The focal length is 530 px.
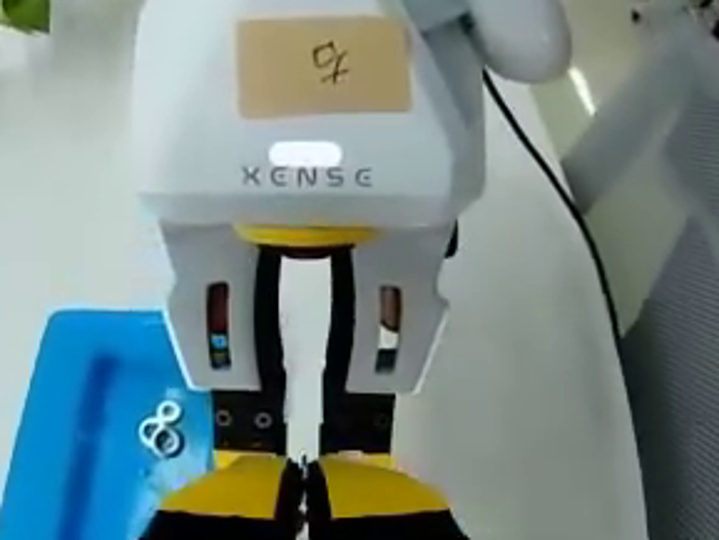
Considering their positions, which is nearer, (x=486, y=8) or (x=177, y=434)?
(x=486, y=8)

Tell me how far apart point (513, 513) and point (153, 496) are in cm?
20.2

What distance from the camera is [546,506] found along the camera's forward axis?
0.859 feet

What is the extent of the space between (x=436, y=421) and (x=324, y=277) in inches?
4.87

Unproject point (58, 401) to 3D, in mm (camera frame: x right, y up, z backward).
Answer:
(-177, -83, -271)

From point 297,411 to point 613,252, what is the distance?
271mm

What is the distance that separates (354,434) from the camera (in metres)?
0.157

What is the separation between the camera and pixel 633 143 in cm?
35.7

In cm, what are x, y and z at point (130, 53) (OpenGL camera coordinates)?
(-26.7, 25.4, -54.0)

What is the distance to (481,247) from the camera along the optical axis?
36.4 centimetres

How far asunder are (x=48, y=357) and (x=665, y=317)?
408mm

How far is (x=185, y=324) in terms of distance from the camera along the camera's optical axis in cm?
14.9

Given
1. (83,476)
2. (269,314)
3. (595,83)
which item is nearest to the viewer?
(269,314)

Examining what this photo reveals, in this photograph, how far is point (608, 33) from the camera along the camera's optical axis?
1.886 m

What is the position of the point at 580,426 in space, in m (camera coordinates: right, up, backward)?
(0.134, -0.095, -0.287)

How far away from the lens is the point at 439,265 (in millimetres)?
146

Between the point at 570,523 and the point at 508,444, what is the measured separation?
0.203ft

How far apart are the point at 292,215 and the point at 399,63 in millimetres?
28

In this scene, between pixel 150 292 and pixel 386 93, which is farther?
pixel 150 292

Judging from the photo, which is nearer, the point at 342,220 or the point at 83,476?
the point at 342,220

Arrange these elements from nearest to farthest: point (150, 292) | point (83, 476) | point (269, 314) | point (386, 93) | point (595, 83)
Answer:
1. point (386, 93)
2. point (269, 314)
3. point (83, 476)
4. point (150, 292)
5. point (595, 83)

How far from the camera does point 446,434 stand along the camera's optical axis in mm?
290

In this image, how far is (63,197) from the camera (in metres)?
0.407
